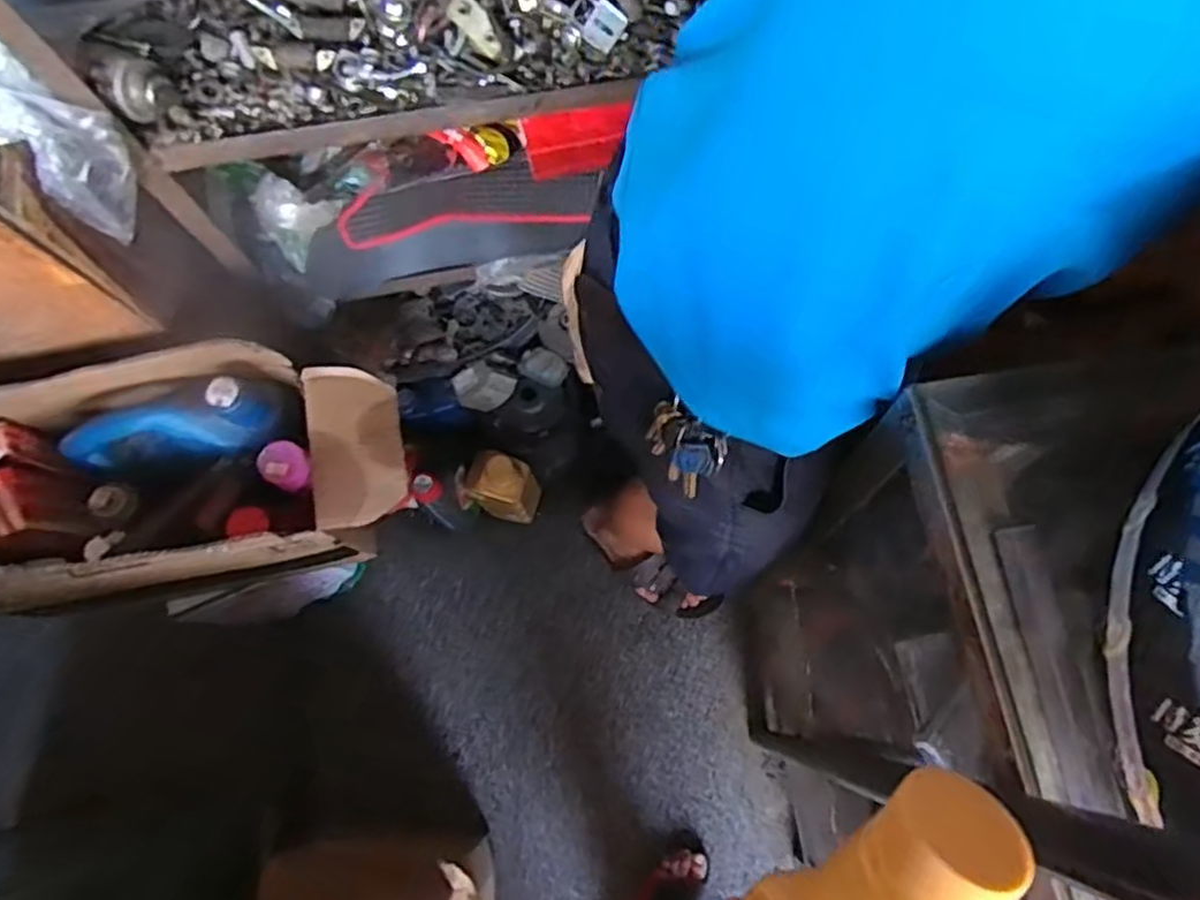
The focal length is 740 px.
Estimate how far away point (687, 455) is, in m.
0.49
